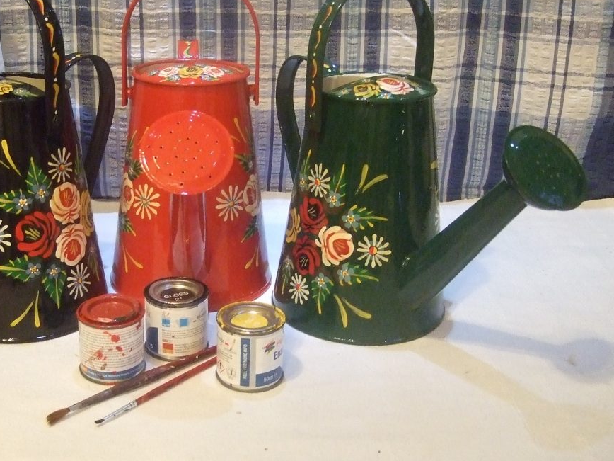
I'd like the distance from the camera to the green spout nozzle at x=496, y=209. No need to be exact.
86 cm
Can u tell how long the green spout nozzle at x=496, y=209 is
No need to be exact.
16 cm
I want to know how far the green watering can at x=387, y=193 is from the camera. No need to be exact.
91 cm
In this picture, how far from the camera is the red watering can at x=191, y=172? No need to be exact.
95 cm
